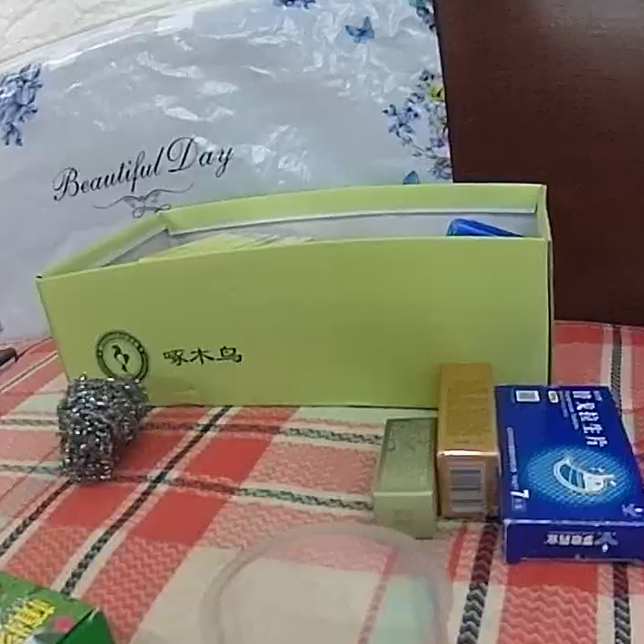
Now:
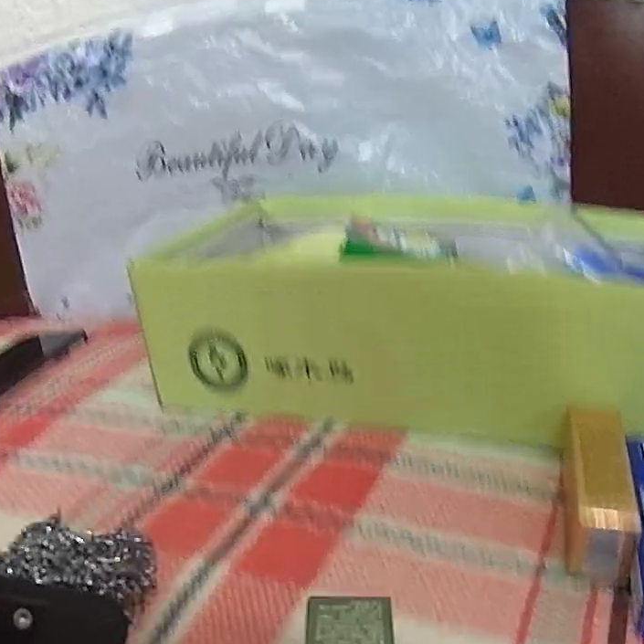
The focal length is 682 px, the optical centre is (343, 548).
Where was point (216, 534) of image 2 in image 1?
[116, 509]
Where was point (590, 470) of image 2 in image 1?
[453, 415]
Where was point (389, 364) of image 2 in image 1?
[272, 344]
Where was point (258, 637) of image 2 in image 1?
[146, 591]
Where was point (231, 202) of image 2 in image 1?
[139, 215]
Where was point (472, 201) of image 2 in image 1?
[358, 189]
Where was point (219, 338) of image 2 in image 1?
[121, 336]
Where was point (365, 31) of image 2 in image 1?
[249, 41]
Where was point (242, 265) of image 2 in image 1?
[133, 267]
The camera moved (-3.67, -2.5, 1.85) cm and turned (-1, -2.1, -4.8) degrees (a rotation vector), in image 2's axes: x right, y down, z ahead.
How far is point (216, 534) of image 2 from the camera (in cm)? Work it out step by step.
In image 1: (116, 509)
Lens distortion: too large to triangulate
Estimated depth: about 28.3 cm
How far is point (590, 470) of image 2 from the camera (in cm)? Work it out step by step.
In image 1: (453, 415)
Lens distortion: too large to triangulate
Estimated depth: about 25.5 cm
